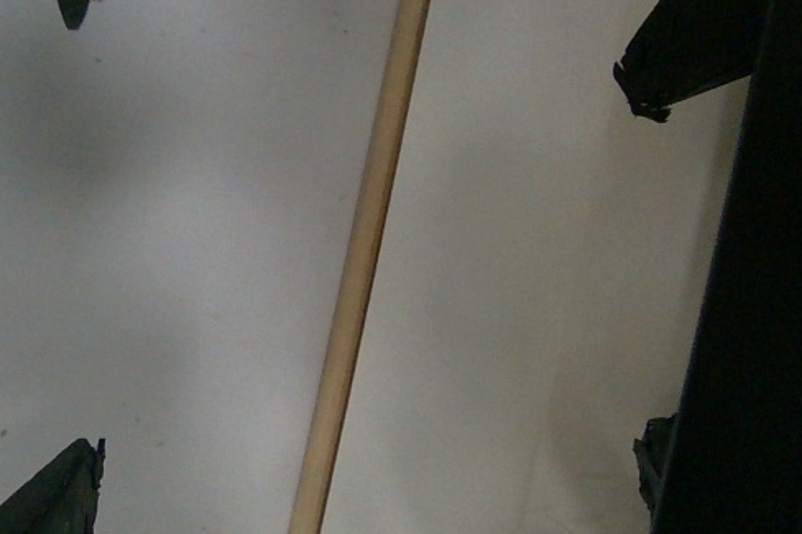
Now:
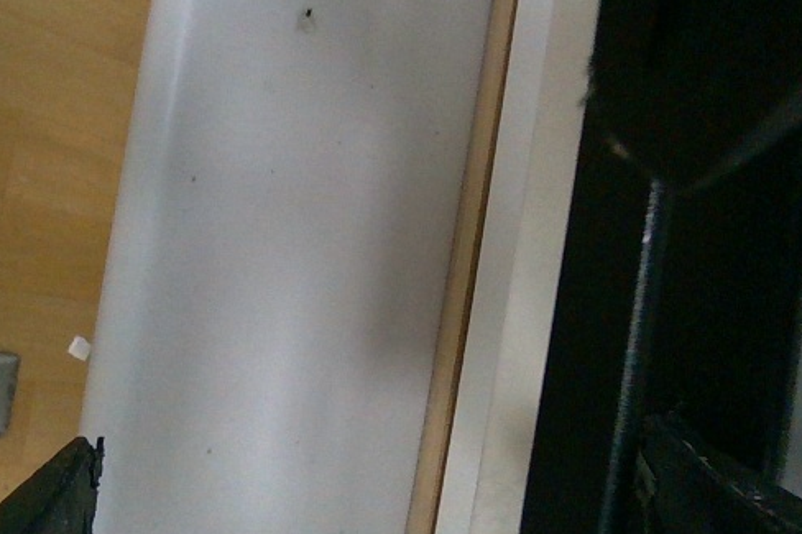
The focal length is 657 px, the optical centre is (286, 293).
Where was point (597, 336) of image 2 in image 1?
moved
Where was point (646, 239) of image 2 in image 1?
moved
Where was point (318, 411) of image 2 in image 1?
[175, 382]
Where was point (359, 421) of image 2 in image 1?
[232, 395]
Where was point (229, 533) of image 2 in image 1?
hidden
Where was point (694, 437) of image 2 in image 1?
on the gripper
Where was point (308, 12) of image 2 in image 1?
out of view
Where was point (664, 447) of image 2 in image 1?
on the gripper
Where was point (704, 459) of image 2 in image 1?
on the gripper
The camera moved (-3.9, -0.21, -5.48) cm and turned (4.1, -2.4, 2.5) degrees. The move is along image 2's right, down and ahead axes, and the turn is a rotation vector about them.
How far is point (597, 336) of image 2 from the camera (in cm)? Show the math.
Same point in image 1: it moved, so can't triangulate
Estimated depth ≈ 9.7 cm
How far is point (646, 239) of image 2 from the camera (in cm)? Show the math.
Same point in image 1: it moved, so can't triangulate
Estimated depth ≈ 9.4 cm
